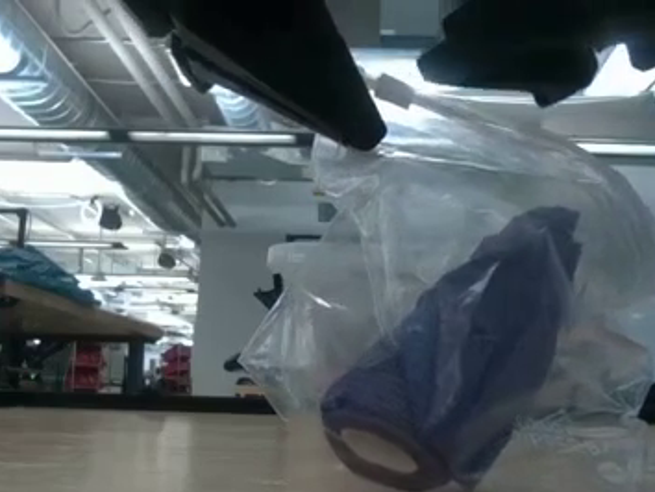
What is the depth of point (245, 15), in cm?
20.4
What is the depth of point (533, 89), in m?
0.269
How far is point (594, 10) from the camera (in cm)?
19.9
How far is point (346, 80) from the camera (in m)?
0.215
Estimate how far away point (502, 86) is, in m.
0.262
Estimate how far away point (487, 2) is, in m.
0.204
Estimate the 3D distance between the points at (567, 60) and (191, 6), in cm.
16.3
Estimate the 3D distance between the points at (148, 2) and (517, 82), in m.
0.150
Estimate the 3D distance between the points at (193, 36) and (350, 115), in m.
0.059
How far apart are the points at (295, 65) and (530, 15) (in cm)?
8.1
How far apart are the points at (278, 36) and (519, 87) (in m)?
0.114
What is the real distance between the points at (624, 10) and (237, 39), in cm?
12.7
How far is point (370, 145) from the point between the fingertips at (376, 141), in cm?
0.6
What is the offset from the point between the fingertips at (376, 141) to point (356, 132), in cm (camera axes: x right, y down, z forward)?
-0.8, -0.1, -0.8
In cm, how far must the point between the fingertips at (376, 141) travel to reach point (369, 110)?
1.3
